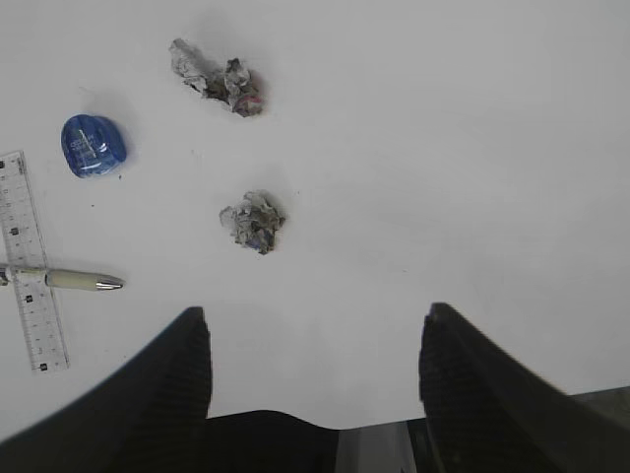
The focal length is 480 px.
Along the approach direction, how far must the gripper still advance to reach the blue pencil sharpener at (x=93, y=145), in mm?
=> 222 mm
Is the ruler at (x=18, y=219) leftward or rightward of the gripper?
=> Left
Along the direction of approach, how far does the ruler at (x=18, y=219) lie ahead of the tips, in mm?
=> 232 mm
